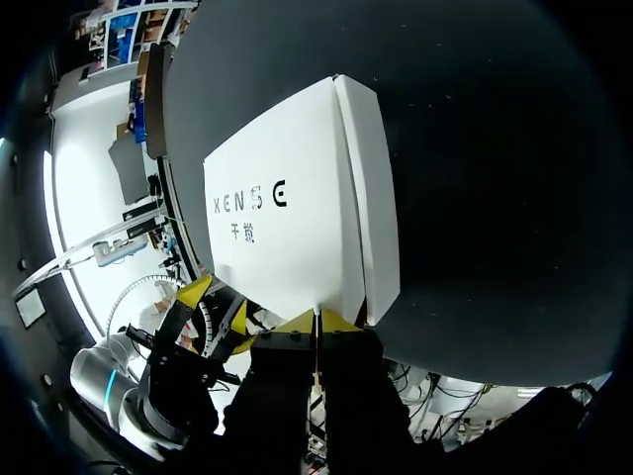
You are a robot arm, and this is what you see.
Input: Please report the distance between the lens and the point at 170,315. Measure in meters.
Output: 0.141 meters.
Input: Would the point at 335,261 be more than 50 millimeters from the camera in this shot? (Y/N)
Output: Y.
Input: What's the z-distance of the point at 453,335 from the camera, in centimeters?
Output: 11.7 centimeters.
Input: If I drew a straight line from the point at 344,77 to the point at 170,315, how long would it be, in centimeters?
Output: 21.2 centimeters.
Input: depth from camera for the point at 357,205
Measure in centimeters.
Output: 9.0 centimeters.
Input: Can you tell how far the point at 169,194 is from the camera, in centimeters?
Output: 102.8 centimeters.
